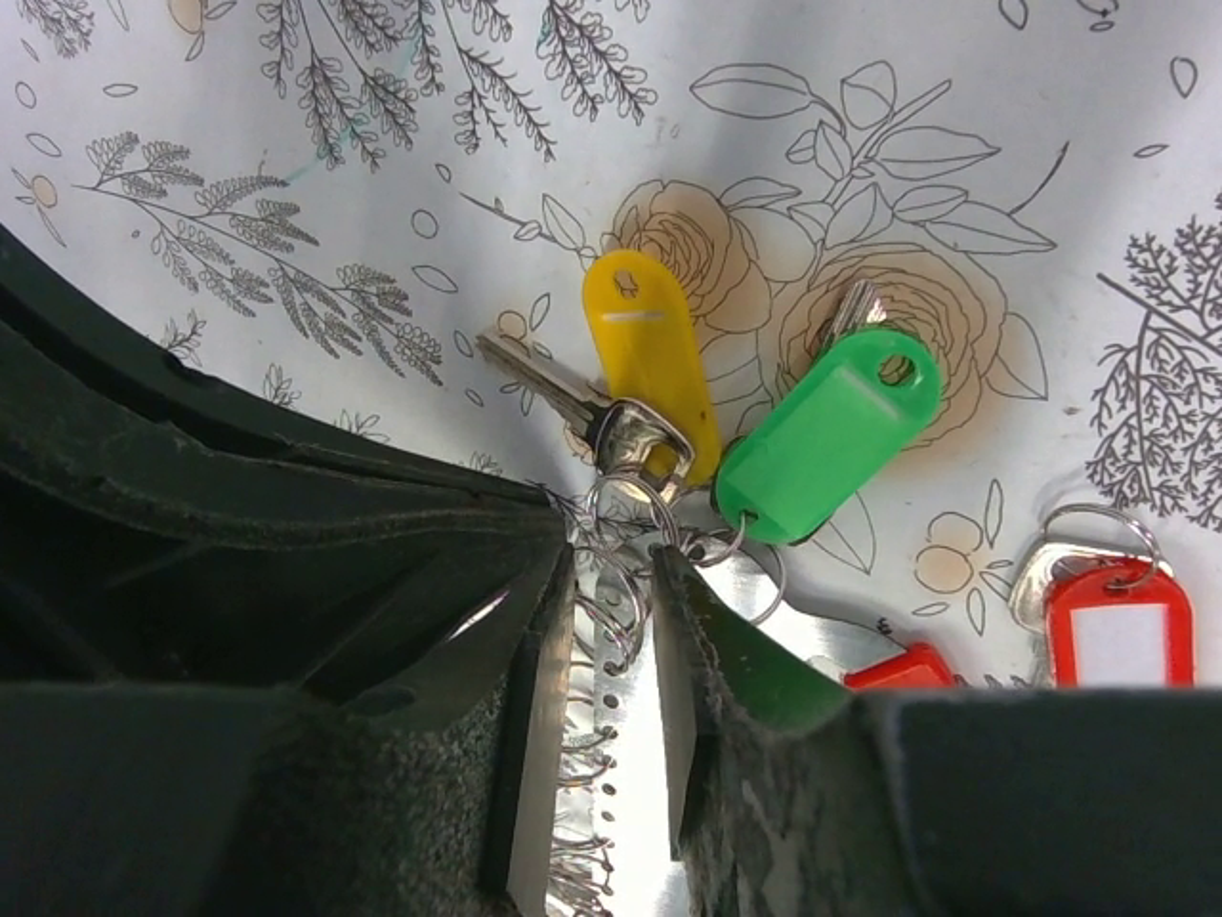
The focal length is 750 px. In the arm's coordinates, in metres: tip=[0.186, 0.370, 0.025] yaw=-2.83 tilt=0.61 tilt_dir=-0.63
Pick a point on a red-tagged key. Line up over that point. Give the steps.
Red-tagged key: at (1117, 635)
Spot straight below the gripper: (644, 524)
Offset right in the picture ≈ 0.091 m
Offset up in the picture ≈ -0.005 m
Picture right, in the arm's axes = (cos(yaw), sin(yaw)) = (cos(-2.83), sin(-2.83)) = (-0.952, -0.307)
Picture up, in the arm's axes = (-sin(yaw), cos(yaw)) = (0.307, -0.952)
Move = offset right × picture right + offset up × picture up = 0.091 × (-0.952, -0.307) + (-0.005) × (0.307, -0.952) = (-0.088, -0.023) m
Goal = tip + move = (0.186, 0.370) + (-0.088, -0.023) = (0.098, 0.347) m
Distance to move = √((-0.088)² + (-0.023)²) = 0.091 m
Lined up to begin with (within 0.02 m)? 0.091 ≥ 0.02, so no
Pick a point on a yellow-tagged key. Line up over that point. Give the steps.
Yellow-tagged key: at (638, 316)
Spot straight below the gripper: (644, 524)
Offset right in the picture ≈ 0.002 m
Offset up in the picture ≈ 0.047 m
Picture right, in the arm's axes = (cos(yaw), sin(yaw)) = (cos(-2.83), sin(-2.83)) = (-0.952, -0.307)
Picture up, in the arm's axes = (-sin(yaw), cos(yaw)) = (0.307, -0.952)
Move = offset right × picture right + offset up × picture up = 0.002 × (-0.952, -0.307) + 0.047 × (0.307, -0.952) = (0.013, -0.045) m
Goal = tip + move = (0.186, 0.370) + (0.013, -0.045) = (0.199, 0.325) m
Distance to move = √(0.013² + (-0.045)²) = 0.047 m
Lined up to begin with (within 0.02 m)? 0.047 ≥ 0.02, so no
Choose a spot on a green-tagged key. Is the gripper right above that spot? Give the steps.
Green-tagged key: at (867, 396)
Spot straight below the gripper: (644, 524)
Offset right in the picture ≈ 0.043 m
Offset up in the picture ≈ 0.036 m
Picture right, in the arm's axes = (cos(yaw), sin(yaw)) = (cos(-2.83), sin(-2.83)) = (-0.952, -0.307)
Picture up, in the arm's axes = (-sin(yaw), cos(yaw)) = (0.307, -0.952)
Move = offset right × picture right + offset up × picture up = 0.043 × (-0.952, -0.307) + 0.036 × (0.307, -0.952) = (-0.030, -0.047) m
Goal = tip + move = (0.186, 0.370) + (-0.030, -0.047) = (0.156, 0.323) m
Distance to move = √((-0.030)² + (-0.047)²) = 0.056 m
Lined up (within 0.02 m)? 0.056 ≥ 0.02, so no
